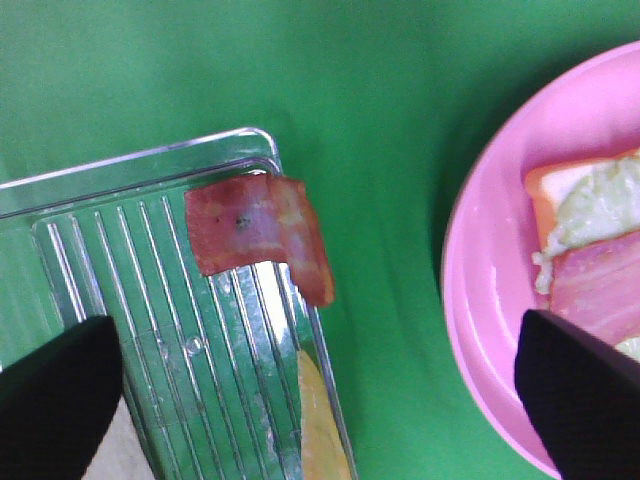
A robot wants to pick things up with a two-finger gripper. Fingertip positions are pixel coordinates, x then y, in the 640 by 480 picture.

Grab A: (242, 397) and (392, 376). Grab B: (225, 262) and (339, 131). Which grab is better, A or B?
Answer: B

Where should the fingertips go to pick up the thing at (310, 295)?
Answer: [[252, 242], [350, 215]]

